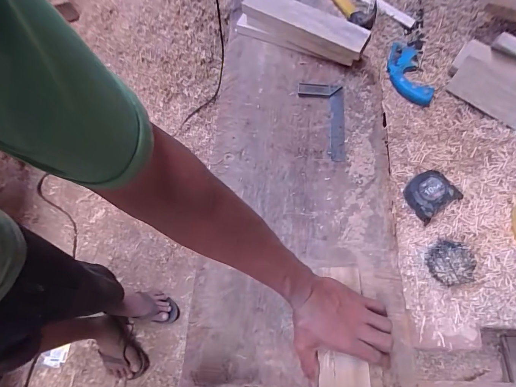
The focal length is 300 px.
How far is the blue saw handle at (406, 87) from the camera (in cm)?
66.6
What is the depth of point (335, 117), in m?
0.61
